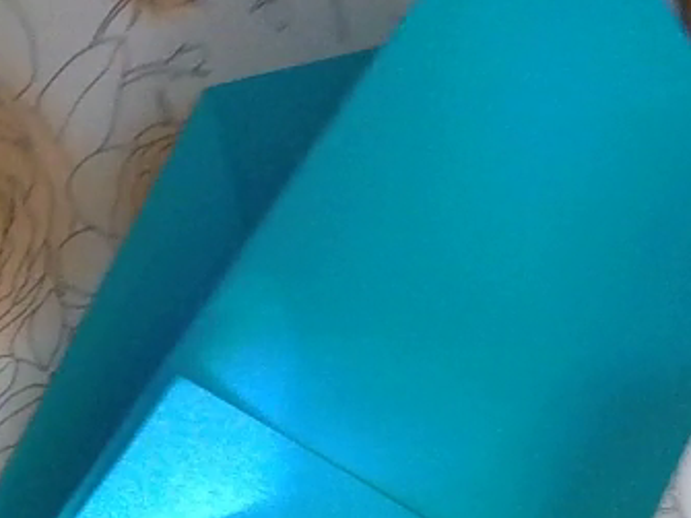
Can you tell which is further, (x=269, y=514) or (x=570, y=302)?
(x=570, y=302)

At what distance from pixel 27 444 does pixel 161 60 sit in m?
0.066

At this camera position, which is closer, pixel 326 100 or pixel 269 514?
pixel 269 514

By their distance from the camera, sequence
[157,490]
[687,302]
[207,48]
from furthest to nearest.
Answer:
[687,302], [207,48], [157,490]

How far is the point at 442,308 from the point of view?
0.438 ft

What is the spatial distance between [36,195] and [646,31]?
10.7cm

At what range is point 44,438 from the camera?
0.122 m

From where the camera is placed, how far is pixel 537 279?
5.59 inches

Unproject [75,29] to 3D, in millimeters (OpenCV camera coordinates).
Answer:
(-42, -36, 121)

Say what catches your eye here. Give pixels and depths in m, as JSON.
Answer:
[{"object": "sheet", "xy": [469, 263], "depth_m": 0.135}]

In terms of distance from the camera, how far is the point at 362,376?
128 millimetres

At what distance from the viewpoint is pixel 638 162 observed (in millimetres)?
149

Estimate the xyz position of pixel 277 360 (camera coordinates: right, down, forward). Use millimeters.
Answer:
(-10, 15, 121)

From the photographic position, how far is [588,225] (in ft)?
0.479

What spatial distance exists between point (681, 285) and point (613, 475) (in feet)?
0.124

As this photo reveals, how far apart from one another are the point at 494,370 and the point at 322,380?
3.2 cm

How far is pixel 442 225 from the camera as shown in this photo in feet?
0.432

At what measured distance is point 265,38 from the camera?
145mm
